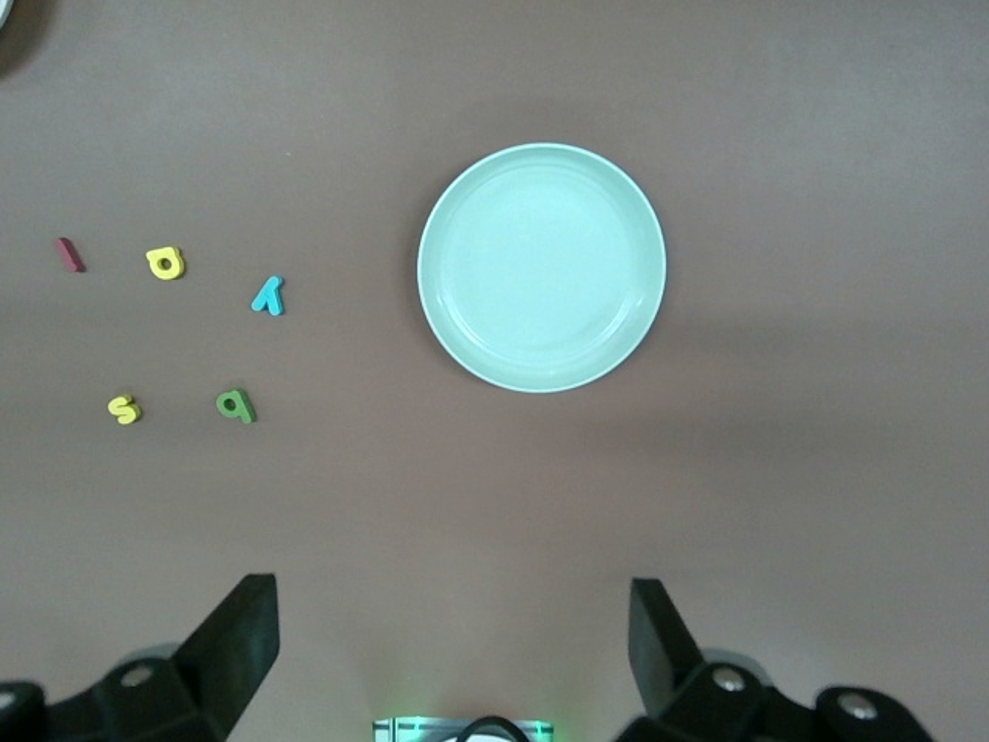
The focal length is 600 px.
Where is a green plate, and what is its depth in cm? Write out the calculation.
Position in the image: (541, 268)
Endpoints: (541, 142), (541, 393)
Apparent size = 393 - 142 = 251 px
True size: about 20.0 cm
Depth = focal length * true size / apparent size = 600 * 20.0 / 251 = 47.8 cm
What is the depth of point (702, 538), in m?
0.58
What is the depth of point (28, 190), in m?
0.48
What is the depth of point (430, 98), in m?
0.46
